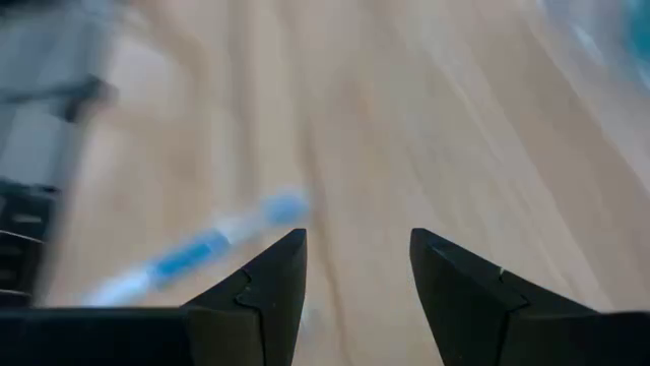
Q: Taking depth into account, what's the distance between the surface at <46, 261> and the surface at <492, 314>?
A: Close to 33.0 cm.
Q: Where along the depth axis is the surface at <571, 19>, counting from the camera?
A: The camera is 25.5 cm from the surface at <571, 19>.
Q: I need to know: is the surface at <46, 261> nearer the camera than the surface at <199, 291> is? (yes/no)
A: No
